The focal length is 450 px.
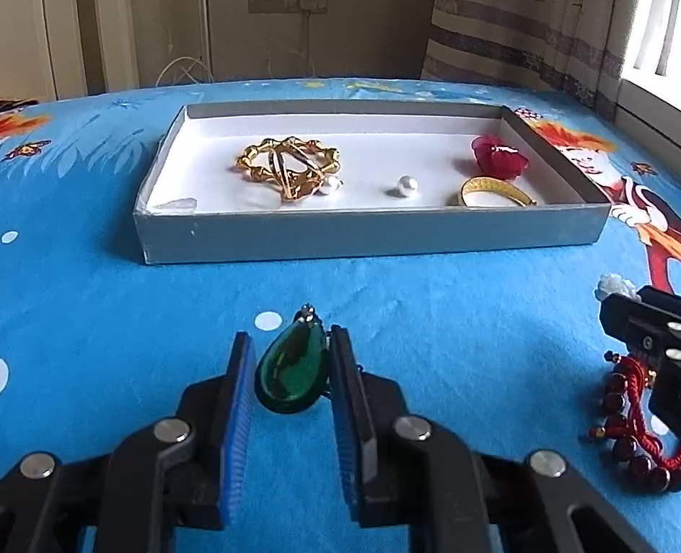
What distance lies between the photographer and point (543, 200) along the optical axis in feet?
1.002

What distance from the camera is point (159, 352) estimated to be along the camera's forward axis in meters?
0.186

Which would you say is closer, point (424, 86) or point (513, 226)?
point (513, 226)

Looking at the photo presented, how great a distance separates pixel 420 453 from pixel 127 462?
48 mm

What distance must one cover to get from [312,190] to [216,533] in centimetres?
21.0

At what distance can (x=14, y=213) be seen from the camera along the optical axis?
25.7 centimetres

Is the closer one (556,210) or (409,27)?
(556,210)

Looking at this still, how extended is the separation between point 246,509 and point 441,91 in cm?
48.4

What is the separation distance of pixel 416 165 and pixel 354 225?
128mm

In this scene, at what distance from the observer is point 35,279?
0.691 ft

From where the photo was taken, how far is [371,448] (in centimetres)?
7.4

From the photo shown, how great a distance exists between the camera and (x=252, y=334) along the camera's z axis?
7.91 inches

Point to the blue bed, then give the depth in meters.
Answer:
[78, 311], 0.198 meters

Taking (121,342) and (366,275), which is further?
(366,275)

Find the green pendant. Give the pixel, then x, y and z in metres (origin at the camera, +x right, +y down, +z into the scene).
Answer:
(293, 369), at (-0.013, 0.026, 0.123)

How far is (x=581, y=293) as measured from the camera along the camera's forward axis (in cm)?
23.6

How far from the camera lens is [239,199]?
0.278 meters

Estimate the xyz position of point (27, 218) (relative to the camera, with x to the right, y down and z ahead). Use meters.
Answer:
(-0.217, -0.036, 0.253)

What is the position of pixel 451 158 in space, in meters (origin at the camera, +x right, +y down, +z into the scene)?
(0.091, -0.093, 0.343)
